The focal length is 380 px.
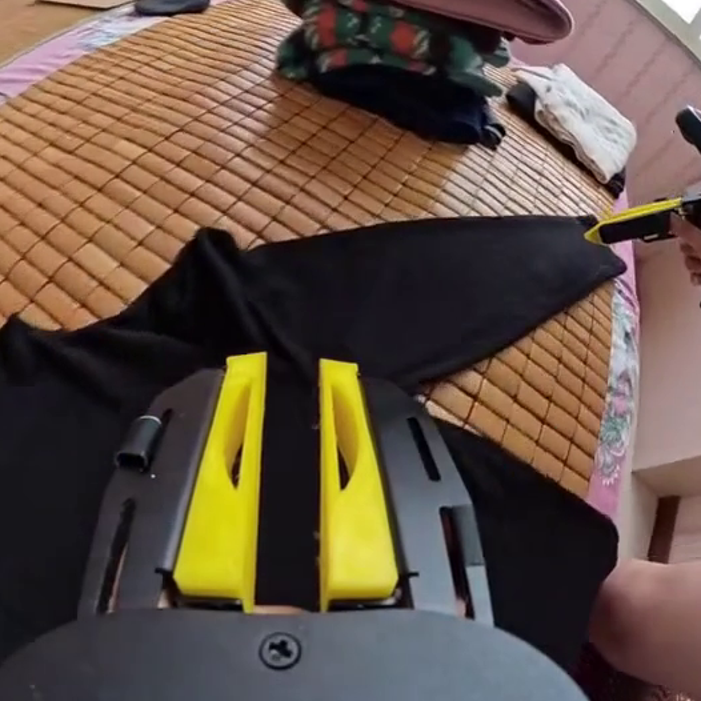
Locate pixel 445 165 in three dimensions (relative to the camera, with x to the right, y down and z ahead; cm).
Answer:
(12.8, -23.5, 44.5)

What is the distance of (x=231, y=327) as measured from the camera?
0.859 feet

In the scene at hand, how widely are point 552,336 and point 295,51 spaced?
487 mm

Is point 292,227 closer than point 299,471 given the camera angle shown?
No

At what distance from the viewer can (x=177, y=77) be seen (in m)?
0.39

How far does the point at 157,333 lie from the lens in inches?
9.91

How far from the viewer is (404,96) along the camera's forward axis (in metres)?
0.43

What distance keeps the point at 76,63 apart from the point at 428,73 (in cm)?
50.8

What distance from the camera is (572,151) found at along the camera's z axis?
609mm

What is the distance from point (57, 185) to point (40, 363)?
0.20 m

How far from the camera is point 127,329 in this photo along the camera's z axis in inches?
9.71

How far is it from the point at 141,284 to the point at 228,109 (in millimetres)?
262

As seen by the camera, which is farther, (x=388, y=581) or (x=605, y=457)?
(x=605, y=457)

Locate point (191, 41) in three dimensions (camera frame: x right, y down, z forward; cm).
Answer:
(-22.8, -48.5, 42.9)

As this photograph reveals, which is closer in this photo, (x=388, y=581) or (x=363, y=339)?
(x=388, y=581)

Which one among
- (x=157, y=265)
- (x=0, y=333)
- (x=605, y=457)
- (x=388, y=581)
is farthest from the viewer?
(x=605, y=457)

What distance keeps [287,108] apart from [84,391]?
0.40m

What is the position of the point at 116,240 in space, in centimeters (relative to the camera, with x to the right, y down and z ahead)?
(-20.1, -9.8, 27.6)

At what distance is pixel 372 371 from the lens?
0.30 m

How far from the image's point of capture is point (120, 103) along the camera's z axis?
34.1cm

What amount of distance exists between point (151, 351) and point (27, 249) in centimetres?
16.8

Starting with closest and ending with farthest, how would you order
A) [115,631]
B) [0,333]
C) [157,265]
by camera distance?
[115,631], [0,333], [157,265]

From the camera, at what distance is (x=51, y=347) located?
0.22 metres
